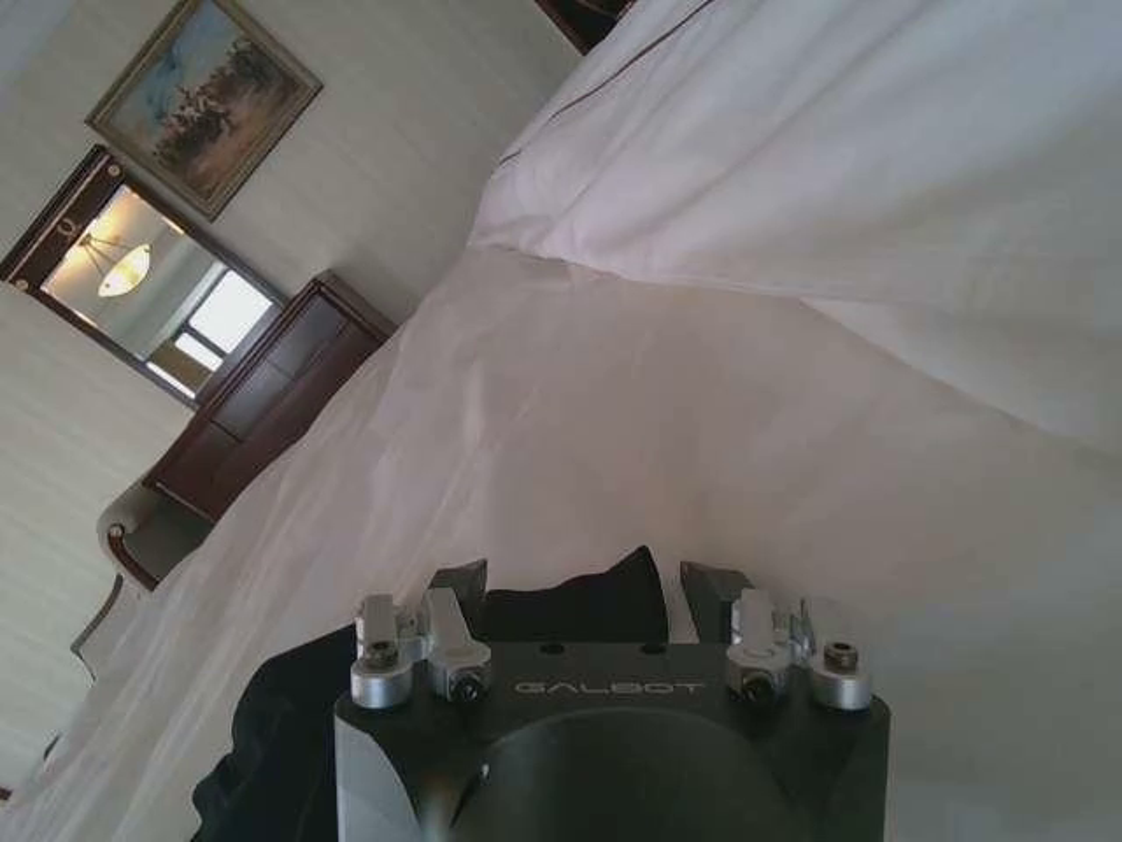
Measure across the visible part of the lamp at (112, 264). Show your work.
True span ≈ 24.7 cm
Opposite edges: (107, 296), (116, 241)
Span in the image = √((116 - 107)² + (296 - 241)²) = 56 px
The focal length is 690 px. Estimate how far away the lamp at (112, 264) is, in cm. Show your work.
Distance = focal length × true span / span in the image = 690 × 24.7 / 56 = 304.3 cm
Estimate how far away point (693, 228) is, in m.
0.301
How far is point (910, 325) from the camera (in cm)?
16.6
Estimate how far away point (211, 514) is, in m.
2.946
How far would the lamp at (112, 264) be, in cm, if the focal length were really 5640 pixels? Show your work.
Distance = focal length × true span / span in the image = 5640 × 24.7 / 56 = 2487.6 cm
